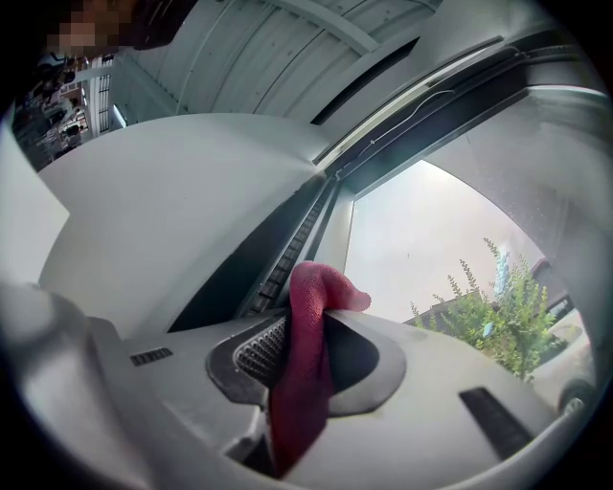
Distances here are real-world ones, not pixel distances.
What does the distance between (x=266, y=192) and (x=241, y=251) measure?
11.3cm

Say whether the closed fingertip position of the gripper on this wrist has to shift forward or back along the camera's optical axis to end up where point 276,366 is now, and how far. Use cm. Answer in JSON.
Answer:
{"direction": "back", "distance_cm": 2.4}

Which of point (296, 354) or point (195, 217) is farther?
point (195, 217)

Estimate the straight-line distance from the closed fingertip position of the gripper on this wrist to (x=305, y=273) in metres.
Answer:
0.03

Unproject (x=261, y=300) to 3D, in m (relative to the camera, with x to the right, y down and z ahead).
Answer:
(-0.036, 0.045, 0.102)

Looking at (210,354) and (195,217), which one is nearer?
(210,354)

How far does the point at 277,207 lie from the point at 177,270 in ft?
0.53

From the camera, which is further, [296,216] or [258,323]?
[296,216]

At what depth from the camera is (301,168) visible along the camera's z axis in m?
0.34

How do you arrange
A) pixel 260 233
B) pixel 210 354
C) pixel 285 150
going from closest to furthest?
pixel 210 354 < pixel 260 233 < pixel 285 150

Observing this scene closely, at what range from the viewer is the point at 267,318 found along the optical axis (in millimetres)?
90

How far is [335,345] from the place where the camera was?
0.09 meters

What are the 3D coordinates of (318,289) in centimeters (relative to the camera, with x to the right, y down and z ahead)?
(0.7, 3.7, 10.6)

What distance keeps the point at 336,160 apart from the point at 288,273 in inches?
13.92

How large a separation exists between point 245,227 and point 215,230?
0.04m

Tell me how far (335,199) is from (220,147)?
228mm

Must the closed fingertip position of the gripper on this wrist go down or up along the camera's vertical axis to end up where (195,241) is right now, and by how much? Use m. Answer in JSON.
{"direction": "up", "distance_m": 0.052}

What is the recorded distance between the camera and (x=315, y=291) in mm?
105

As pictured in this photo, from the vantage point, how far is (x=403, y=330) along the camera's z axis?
67 mm

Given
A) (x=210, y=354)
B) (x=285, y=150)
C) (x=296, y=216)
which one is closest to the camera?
(x=210, y=354)

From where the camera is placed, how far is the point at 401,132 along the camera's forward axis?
0.742 ft

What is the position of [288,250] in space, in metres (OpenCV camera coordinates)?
(-0.020, 0.010, 0.144)

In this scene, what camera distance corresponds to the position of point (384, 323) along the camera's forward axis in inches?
3.10

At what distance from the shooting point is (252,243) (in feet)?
0.55

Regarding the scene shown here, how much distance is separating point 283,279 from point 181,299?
0.09 metres

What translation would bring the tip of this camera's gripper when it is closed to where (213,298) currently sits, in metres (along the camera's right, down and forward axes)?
(-0.079, -0.001, 0.004)

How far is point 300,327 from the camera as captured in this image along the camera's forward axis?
0.10 meters
